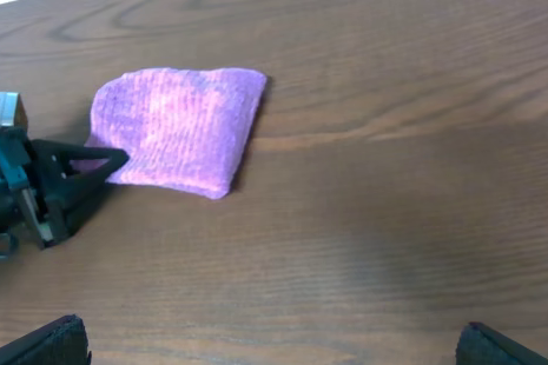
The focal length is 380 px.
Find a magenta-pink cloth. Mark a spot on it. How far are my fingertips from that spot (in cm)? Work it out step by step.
Where the fingertips would meet: at (267, 350), depth: about 9.5 cm
Magenta-pink cloth: at (171, 113), depth: about 36.1 cm
Ahead = object depth - fingertip depth = 36.1 - 9.5 = 26.6 cm
Right of the fingertips: about -9.2 cm
Down from the fingertips: about -12.6 cm
Total distance = sqrt(ahead^2 + right^2 + down^2) = sqrt(26.6^2 + (-9.2)^2 + (-12.6)^2) = 30.8 cm
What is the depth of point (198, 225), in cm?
33.4
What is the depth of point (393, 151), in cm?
32.6
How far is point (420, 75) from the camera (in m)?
0.354
